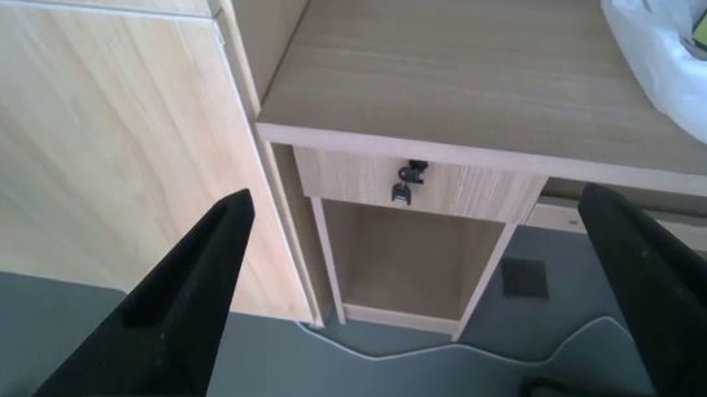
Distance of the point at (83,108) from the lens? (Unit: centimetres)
~49.8 centimetres
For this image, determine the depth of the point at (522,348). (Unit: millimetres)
~991 millimetres
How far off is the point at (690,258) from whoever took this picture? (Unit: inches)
~3.6 inches
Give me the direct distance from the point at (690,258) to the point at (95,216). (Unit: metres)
~0.787 metres
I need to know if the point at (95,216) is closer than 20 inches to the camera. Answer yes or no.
no
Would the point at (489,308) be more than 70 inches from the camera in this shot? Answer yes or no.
no
